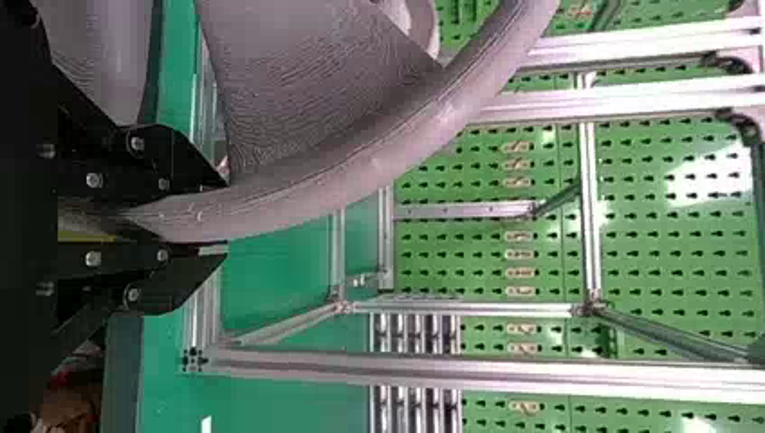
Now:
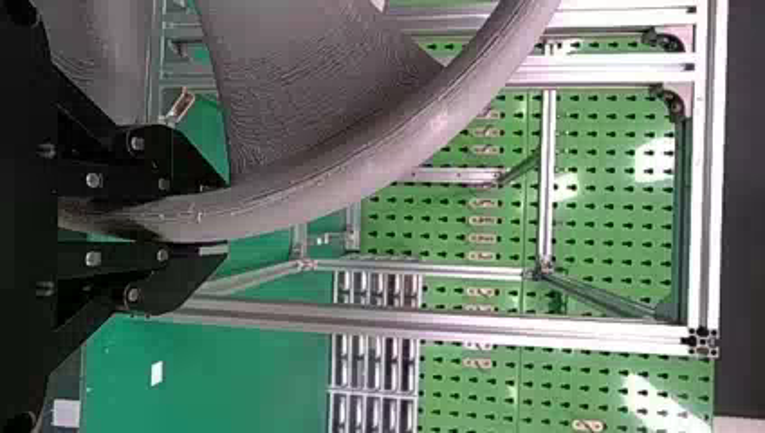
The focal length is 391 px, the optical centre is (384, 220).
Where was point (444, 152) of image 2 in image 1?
[475, 187]
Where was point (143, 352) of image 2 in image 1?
[194, 408]
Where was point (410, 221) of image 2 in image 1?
[443, 257]
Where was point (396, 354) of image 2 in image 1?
[437, 399]
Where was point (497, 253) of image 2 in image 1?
[535, 288]
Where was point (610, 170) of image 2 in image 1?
[650, 196]
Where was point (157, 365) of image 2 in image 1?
[207, 420]
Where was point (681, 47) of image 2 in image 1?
[747, 69]
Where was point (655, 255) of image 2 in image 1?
[711, 284]
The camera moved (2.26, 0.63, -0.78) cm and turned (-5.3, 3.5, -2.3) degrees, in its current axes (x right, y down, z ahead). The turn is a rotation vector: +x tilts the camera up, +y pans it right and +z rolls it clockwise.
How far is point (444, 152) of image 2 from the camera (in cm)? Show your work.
Same point in image 1: (475, 187)
Lens distortion: small
With the camera's turn undone = (475, 187) rotated by (5.3, -3.5, 2.3) degrees = (453, 154)
Disparity in x = 453 - 444 = 9 px, too small to triangulate
Estimated depth ≈ 111.2 cm
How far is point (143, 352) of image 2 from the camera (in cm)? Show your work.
Same point in image 1: (194, 408)
Lens distortion: small
With the camera's turn undone = (194, 408) rotated by (5.3, -3.5, 2.3) degrees = (165, 362)
Disparity in x = 165 - 143 = 22 px
Pixels from centre = 165 - 384 = -219 px
Depth = (focal length * move right - pixels from centre * move ahead) / disparity = (391 * 2.26 - (-219) * (-0.78)) / 22 = (883.66 - 170.82) / 22 = 712.84 / 22 = 32.4 cm
